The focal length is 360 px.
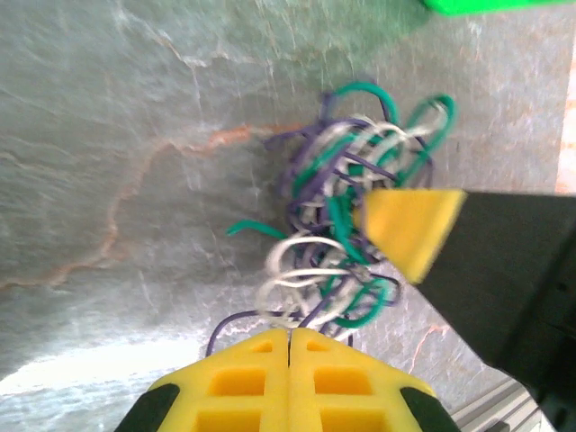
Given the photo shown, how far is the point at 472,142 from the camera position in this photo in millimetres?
308

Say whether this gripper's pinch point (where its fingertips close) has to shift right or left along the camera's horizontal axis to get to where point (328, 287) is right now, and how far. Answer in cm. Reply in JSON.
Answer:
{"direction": "right", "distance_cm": 1.9}

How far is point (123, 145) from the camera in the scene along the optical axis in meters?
0.118

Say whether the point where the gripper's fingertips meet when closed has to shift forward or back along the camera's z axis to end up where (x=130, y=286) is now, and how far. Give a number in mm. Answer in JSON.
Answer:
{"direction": "forward", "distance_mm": 29}

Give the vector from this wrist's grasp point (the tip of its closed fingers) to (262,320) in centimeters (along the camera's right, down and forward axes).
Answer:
(-1.1, 1.3, 7.0)

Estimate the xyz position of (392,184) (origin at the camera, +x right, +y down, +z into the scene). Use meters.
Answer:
(0.050, -0.015, 0.161)

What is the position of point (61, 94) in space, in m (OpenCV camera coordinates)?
(-0.066, -0.036, 0.105)

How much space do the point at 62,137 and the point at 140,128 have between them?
24 mm

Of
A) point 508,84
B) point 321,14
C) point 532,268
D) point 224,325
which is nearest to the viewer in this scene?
point 532,268

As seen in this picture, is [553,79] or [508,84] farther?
[553,79]

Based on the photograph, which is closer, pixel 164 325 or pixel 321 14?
pixel 164 325

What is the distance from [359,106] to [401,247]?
10.3 centimetres

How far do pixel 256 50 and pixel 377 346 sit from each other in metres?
0.191

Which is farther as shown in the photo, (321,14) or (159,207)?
(321,14)

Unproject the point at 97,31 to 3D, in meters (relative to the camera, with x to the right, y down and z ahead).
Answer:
(-0.058, -0.058, 0.110)

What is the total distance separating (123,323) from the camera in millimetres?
122

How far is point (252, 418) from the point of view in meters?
0.058

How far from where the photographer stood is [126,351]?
4.85 inches

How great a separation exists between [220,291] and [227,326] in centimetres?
1.6

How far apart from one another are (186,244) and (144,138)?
4.2cm

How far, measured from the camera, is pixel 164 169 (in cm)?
12.7

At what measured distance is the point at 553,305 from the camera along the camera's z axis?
0.332ft

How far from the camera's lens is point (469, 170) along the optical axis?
30.8cm

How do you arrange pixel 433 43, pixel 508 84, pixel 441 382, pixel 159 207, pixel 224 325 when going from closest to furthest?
pixel 159 207
pixel 224 325
pixel 433 43
pixel 441 382
pixel 508 84

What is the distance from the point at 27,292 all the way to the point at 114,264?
0.025 meters

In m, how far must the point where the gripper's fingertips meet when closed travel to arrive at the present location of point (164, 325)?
0.060

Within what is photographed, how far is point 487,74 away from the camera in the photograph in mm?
319
